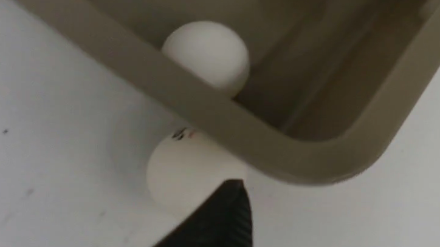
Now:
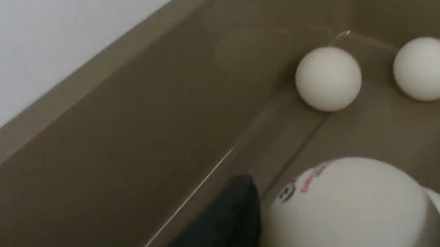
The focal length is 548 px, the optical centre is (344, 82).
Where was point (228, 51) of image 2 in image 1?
out of view
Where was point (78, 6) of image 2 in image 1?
out of view
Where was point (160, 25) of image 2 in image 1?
out of view
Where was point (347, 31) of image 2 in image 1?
out of view
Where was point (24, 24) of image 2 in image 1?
out of view
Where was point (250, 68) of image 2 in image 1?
out of view
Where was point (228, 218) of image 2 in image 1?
on the gripper
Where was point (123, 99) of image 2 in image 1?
out of view
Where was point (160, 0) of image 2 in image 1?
out of view
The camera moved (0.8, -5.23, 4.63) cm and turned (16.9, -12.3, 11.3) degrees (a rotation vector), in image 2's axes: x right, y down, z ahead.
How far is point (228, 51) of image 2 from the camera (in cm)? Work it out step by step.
Same point in image 1: out of view, so can't triangulate
Estimated depth ≈ 29.4 cm
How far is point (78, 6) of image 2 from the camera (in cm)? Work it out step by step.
Same point in image 1: out of view, so can't triangulate
Estimated depth ≈ 22.6 cm
